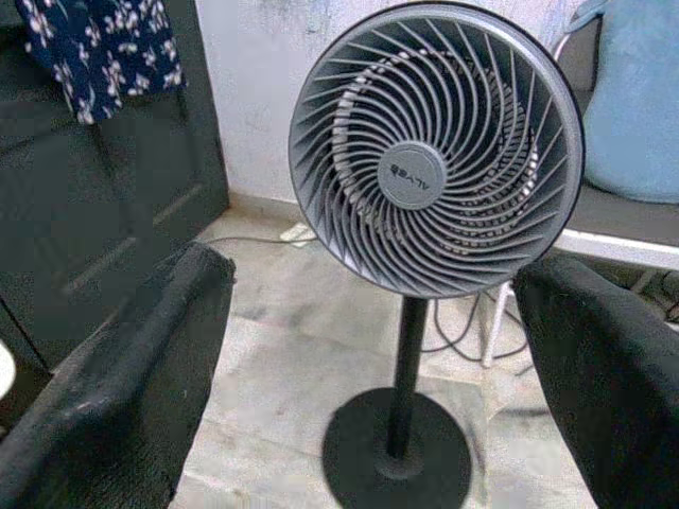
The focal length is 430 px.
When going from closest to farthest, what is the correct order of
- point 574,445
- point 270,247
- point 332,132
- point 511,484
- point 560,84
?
point 574,445 < point 560,84 < point 332,132 < point 511,484 < point 270,247

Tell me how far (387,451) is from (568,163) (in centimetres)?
66.0

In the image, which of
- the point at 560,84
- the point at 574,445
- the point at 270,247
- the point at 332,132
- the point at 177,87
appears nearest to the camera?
the point at 574,445

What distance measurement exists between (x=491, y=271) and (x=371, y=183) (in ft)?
0.437

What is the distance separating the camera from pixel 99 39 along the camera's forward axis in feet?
2.654

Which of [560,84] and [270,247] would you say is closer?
[560,84]

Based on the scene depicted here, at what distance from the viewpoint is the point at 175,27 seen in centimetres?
109.5

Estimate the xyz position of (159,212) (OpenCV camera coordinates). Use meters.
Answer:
(-0.486, -0.105, 1.175)

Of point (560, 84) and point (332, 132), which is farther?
point (332, 132)

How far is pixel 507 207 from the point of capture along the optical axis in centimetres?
34.9

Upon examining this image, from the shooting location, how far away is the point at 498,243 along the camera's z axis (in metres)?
0.366

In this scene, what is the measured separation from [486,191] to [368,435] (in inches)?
25.02

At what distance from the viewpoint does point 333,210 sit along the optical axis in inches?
17.01

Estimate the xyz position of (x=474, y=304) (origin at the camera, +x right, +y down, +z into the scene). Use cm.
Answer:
(35.7, 14.0, 111.0)

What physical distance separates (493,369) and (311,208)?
2.348 ft

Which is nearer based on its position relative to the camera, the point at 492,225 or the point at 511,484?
the point at 492,225

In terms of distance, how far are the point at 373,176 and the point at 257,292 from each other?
82.4 centimetres

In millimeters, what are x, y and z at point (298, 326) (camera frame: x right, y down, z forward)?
(-96, 187, 1068)

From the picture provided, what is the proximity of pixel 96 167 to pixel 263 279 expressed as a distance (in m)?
0.492

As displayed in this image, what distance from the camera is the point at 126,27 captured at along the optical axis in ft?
2.942

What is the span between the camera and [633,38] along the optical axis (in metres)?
0.791

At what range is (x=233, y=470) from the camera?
2.651ft

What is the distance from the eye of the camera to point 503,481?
779 mm
